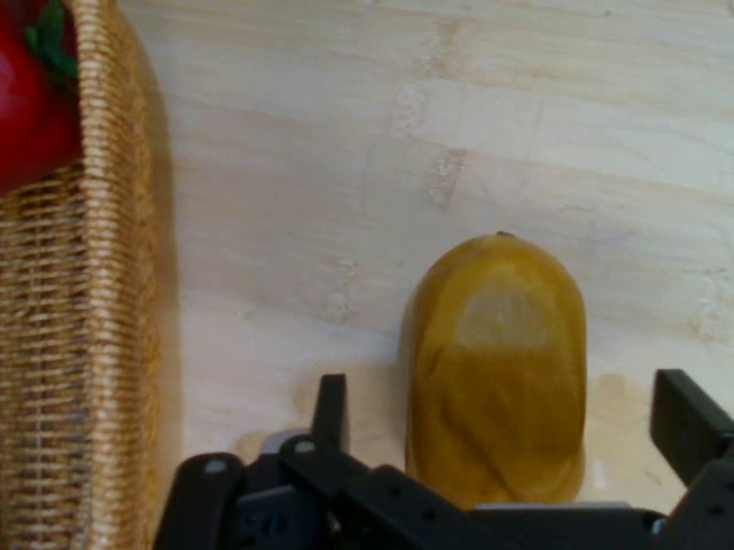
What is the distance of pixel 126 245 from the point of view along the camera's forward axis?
19.2cm

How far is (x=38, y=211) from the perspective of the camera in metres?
0.27

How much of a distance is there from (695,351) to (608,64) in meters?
0.10

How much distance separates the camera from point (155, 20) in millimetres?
281

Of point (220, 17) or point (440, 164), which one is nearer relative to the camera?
point (440, 164)

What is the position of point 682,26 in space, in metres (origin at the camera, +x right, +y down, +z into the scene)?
(0.108, -0.085, 0.239)

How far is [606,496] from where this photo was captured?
0.727ft

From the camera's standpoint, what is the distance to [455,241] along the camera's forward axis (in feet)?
0.80

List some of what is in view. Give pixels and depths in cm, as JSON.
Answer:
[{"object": "yellow fruit", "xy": [496, 371], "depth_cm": 18.3}]

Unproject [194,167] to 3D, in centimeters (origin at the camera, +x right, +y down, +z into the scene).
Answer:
(-6.7, -4.1, 26.8)

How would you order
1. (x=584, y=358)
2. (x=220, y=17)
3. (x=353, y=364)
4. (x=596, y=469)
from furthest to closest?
1. (x=220, y=17)
2. (x=353, y=364)
3. (x=596, y=469)
4. (x=584, y=358)

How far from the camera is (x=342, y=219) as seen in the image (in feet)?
0.83

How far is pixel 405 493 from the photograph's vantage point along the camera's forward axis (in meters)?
0.11

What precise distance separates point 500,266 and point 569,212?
2.34 inches

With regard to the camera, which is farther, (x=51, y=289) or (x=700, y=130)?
(x=51, y=289)

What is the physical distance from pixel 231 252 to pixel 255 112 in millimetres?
55

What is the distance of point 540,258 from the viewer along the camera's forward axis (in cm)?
19.4

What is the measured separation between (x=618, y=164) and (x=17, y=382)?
0.23m
